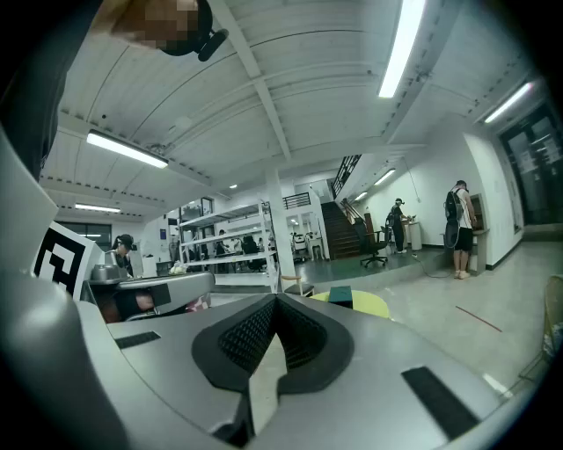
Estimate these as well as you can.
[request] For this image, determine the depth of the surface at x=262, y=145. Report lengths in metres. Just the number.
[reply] 2.038
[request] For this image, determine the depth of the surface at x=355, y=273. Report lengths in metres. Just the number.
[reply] 2.261
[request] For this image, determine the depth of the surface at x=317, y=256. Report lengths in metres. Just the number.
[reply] 4.412
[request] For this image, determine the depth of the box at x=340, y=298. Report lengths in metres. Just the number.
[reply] 0.692
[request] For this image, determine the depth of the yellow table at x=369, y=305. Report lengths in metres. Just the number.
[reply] 0.644
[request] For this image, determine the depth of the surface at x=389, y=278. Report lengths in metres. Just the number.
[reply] 1.881
